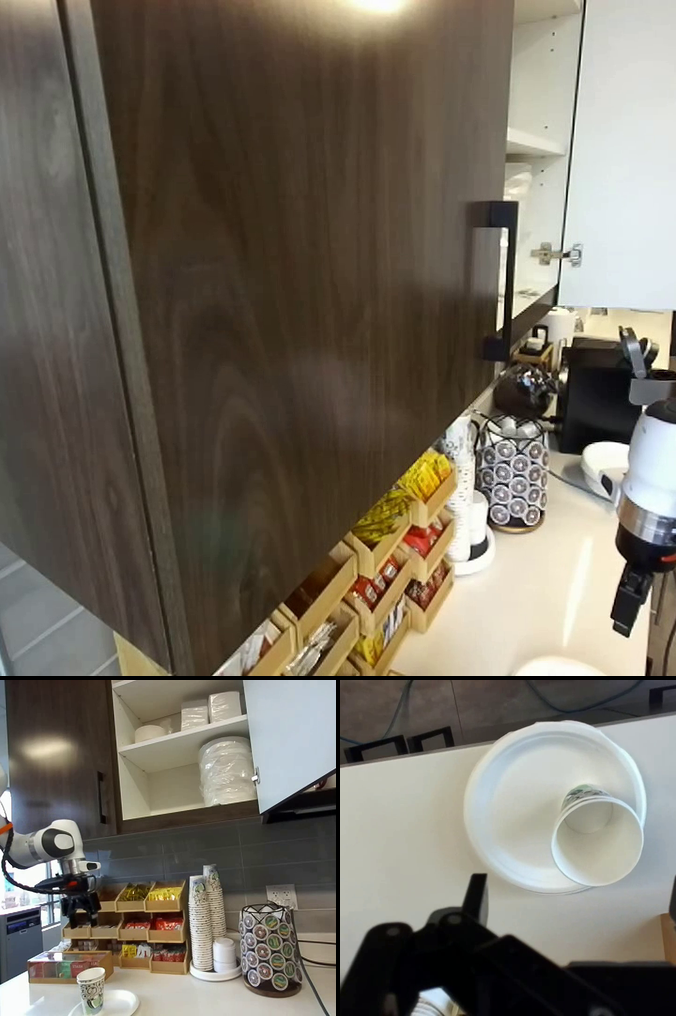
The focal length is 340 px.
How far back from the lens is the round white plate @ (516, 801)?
44.1 centimeters.
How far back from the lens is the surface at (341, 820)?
48.8 centimeters.
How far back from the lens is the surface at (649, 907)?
48.2 centimeters.
